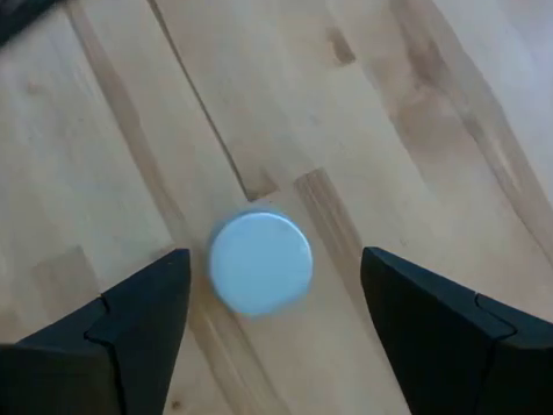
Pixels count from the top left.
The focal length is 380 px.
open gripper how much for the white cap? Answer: about 2.7 cm
